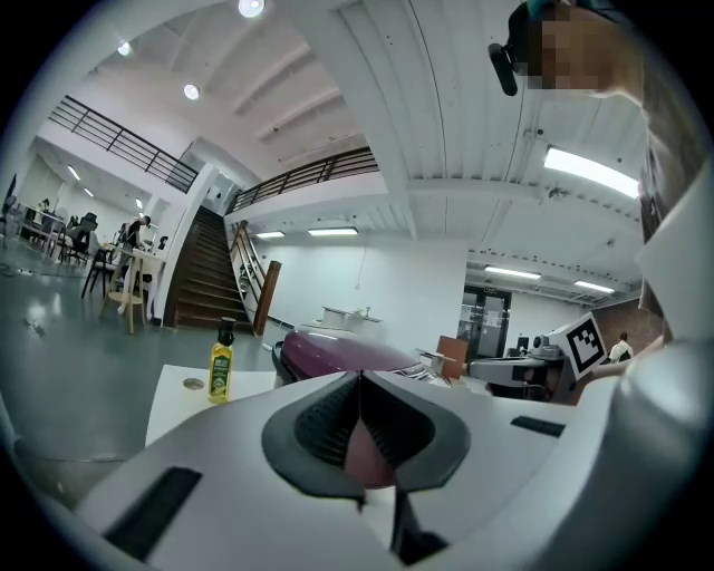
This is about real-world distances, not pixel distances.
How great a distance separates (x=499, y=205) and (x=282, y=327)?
4679mm

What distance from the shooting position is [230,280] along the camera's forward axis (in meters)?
2.97

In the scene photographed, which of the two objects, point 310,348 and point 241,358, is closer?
point 310,348

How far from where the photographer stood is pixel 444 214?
239.3 centimetres

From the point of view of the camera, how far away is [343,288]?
138.07 inches

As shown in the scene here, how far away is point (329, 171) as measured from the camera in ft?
9.38

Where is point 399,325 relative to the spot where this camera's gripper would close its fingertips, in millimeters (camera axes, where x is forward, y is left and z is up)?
(2761, -758, -591)

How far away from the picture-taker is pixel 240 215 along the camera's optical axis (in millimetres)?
3949

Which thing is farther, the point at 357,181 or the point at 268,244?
the point at 268,244

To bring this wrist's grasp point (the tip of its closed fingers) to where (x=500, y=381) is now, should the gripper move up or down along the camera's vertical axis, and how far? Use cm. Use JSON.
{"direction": "down", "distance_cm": 6.6}

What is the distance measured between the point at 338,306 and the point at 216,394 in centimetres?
318.8

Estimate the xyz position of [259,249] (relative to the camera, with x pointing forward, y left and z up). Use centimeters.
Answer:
(518.7, 327.7, 133.1)

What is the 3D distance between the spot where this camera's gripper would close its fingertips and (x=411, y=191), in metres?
2.31

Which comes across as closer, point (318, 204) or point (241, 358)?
point (241, 358)

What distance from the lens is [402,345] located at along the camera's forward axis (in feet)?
9.10

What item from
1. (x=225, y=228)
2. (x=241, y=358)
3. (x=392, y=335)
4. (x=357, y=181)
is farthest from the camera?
(x=225, y=228)

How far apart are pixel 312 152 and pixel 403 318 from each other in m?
6.51

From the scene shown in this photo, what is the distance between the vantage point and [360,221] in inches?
129.85

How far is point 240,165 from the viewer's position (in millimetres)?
4875

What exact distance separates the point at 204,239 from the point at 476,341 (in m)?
7.81

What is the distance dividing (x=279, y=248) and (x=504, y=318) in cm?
713.3

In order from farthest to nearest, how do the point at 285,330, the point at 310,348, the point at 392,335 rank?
the point at 285,330 → the point at 392,335 → the point at 310,348

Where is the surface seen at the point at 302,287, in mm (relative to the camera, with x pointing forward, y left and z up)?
(3998, 1298, 31)

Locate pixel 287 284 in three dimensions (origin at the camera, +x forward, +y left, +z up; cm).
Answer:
(425.5, 181.4, 9.2)

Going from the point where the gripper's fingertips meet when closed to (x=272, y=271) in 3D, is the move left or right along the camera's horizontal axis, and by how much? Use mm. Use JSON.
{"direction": "left", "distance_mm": 1386}

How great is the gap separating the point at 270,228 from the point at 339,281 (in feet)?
9.41

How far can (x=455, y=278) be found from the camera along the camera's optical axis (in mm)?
2642
